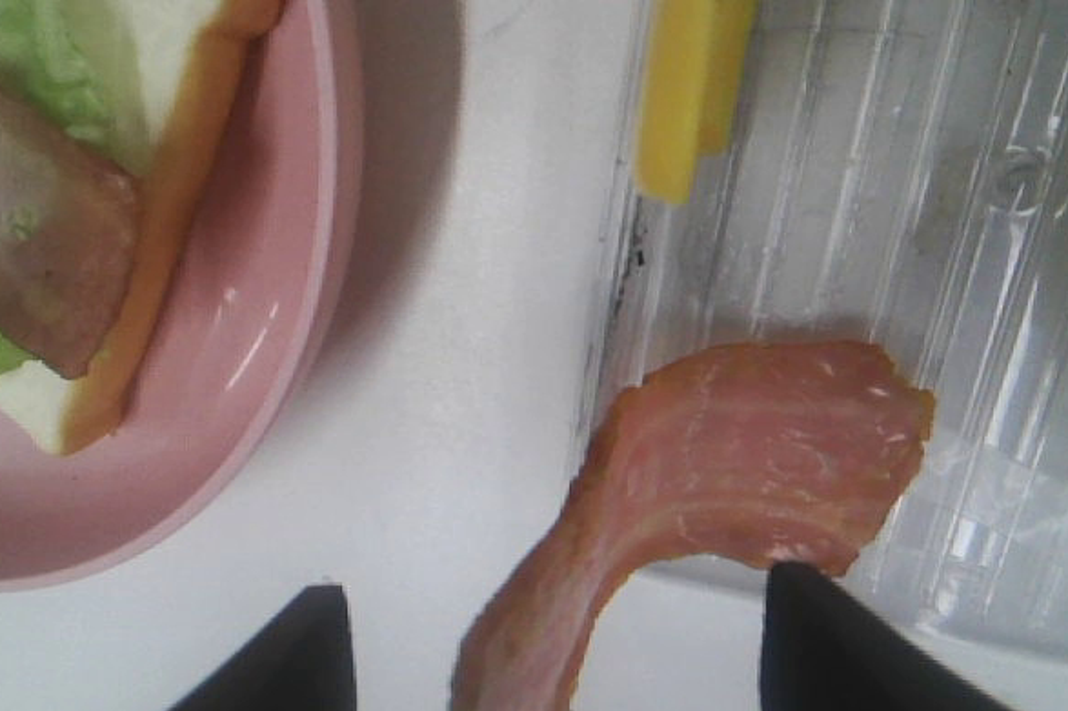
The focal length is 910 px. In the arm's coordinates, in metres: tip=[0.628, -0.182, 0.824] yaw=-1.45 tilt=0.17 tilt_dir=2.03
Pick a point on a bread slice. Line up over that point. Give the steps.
Bread slice: at (190, 44)
Going straight down, the gripper lands at: (541, 638)
Gap right in the picture ~ -0.070 m
Gap up in the picture ~ 0.069 m
Picture right, in the arm's axes = (cos(yaw), sin(yaw)) = (cos(-1.45), sin(-1.45)) = (0.121, -0.993)
Picture up, in the arm's axes = (-sin(yaw), cos(yaw)) = (0.993, 0.121)
Move = gap right * picture right + gap up * picture up = -0.070 * (0.121, -0.993) + 0.069 * (0.993, 0.121) = (0.060, 0.078) m
New position = tip + move = (0.628, -0.182) + (0.060, 0.078) = (0.688, -0.104) m
Distance to move = sqrt(0.060**2 + 0.078**2) = 0.098 m
Lined up to begin with (within 0.02 m)? 0.098 >= 0.02, so no
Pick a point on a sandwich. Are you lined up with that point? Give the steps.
Sandwich: at (93, 100)
Going straight down, the gripper lands at: (541, 638)
Gap right in the picture ~ -0.085 m
Gap up in the picture ~ 0.060 m
Picture right, in the arm's axes = (cos(yaw), sin(yaw)) = (cos(-1.45), sin(-1.45)) = (0.121, -0.993)
Picture up, in the arm's axes = (-sin(yaw), cos(yaw)) = (0.993, 0.121)
Move = gap right * picture right + gap up * picture up = -0.085 * (0.121, -0.993) + 0.060 * (0.993, 0.121) = (0.049, 0.092) m
New position = tip + move = (0.628, -0.182) + (0.049, 0.092) = (0.677, -0.090) m
Distance to move = sqrt(0.049**2 + 0.092**2) = 0.104 m
Lined up (within 0.02 m)? 0.104 >= 0.02, so no
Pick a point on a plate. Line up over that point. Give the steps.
Plate: at (44, 519)
Going straight down, the gripper lands at: (541, 638)
Gap right in the picture ~ -0.120 m
Gap up in the picture ~ -0.031 m, after correcting for the viewing angle (in raw pixels, the point is above the landing spot)
Picture right, in the arm's axes = (cos(yaw), sin(yaw)) = (cos(-1.45), sin(-1.45)) = (0.121, -0.993)
Picture up, in the arm's axes = (-sin(yaw), cos(yaw)) = (0.993, 0.121)
Move = gap right * picture right + gap up * picture up = -0.120 * (0.121, -0.993) + (-0.031) * (0.993, 0.121) = (-0.045, 0.115) m
New position = tip + move = (0.628, -0.182) + (-0.045, 0.115) = (0.583, -0.067) m
Distance to move = sqrt((-0.045)**2 + 0.115**2) = 0.123 m
Lined up to begin with (within 0.02 m)? 0.123 >= 0.02, so no
